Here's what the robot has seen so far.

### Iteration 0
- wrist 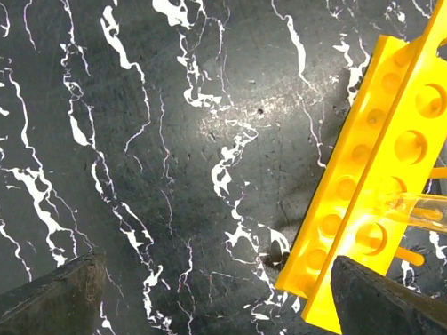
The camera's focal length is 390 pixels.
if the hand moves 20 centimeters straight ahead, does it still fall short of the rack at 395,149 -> No

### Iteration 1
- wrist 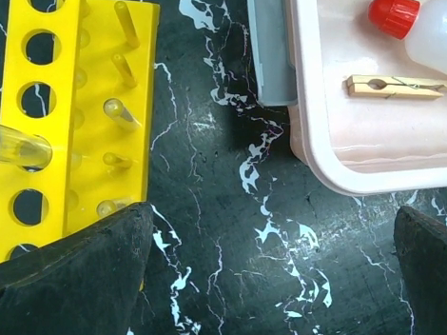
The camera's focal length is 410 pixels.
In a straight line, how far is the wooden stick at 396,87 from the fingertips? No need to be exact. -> 26 centimeters from the fingertips.
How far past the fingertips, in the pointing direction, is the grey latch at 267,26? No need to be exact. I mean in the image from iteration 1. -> 13 centimeters or so.

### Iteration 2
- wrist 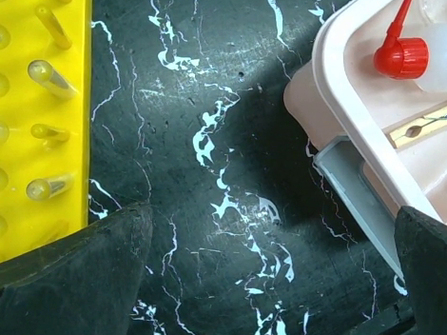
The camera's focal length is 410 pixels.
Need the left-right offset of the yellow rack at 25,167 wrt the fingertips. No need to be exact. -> 17 centimeters to the left.
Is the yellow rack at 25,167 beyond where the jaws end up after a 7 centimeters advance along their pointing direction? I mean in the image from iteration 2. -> Yes
